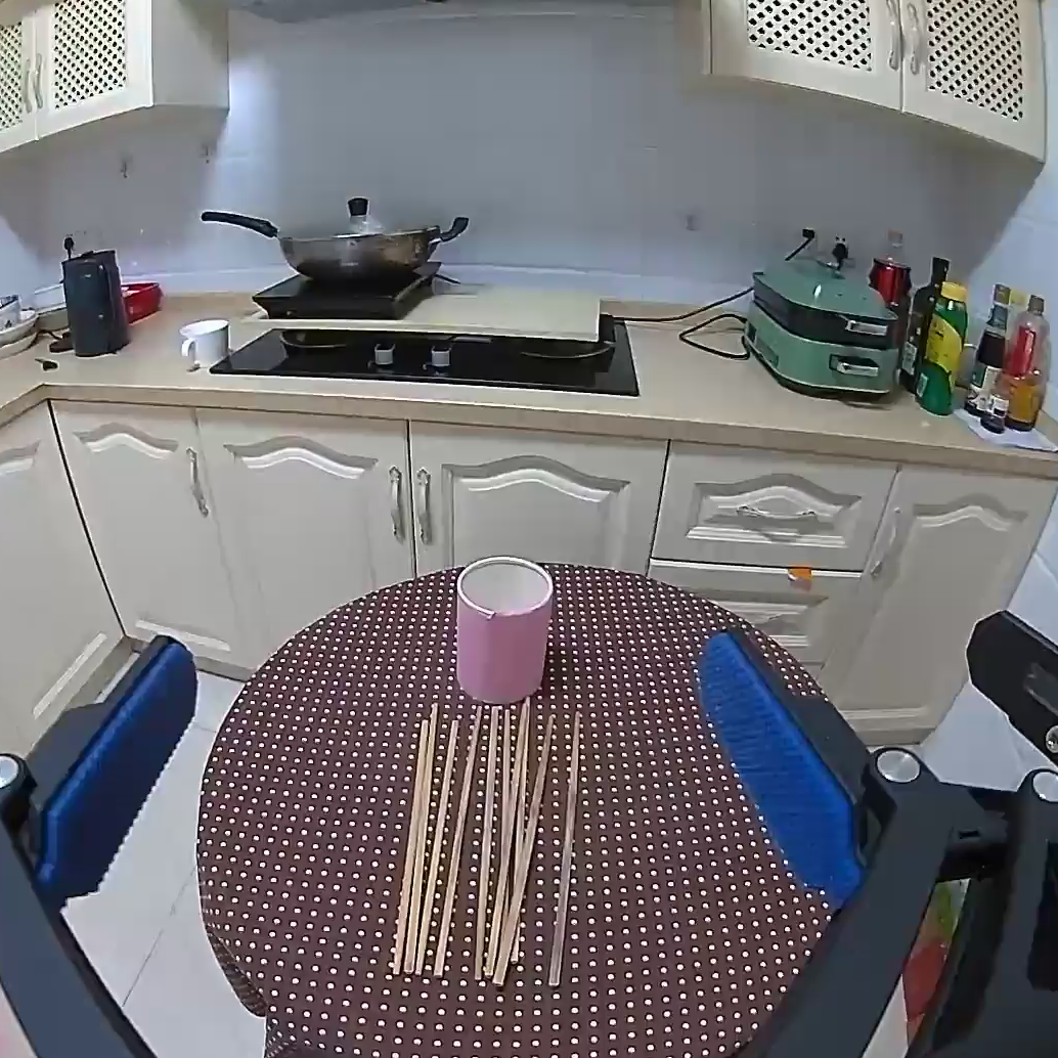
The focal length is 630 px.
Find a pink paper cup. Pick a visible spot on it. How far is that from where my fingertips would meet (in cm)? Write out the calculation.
Where the fingertips would meet: pixel (446, 625), depth ≈ 13.1 cm
Pink paper cup: pixel (515, 661), depth ≈ 50.6 cm
Forward = object depth − fingertip depth = 50.6 − 13.1 = 37.5 cm
Right of the fingertips ≈ 5.6 cm
Down from the fingertips ≈ 13.2 cm
Distance = √(forward² + right² + down²) = √(37.5² + 5.6² + 13.2²) = 40.1 cm
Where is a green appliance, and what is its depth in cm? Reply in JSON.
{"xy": [816, 328], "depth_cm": 90.4}
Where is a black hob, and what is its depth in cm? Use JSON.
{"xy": [481, 361], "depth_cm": 109.4}
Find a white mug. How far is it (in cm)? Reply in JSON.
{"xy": [202, 338], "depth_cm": 109.4}
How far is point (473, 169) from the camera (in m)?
1.309
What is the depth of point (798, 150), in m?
1.109
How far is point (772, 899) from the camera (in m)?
0.328
